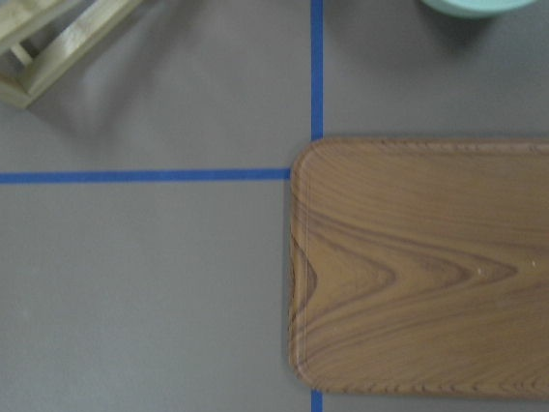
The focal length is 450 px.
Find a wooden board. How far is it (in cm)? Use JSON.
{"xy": [424, 241], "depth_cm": 37.0}
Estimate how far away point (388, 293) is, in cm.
37.5
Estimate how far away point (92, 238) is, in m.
0.41
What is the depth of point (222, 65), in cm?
38.7
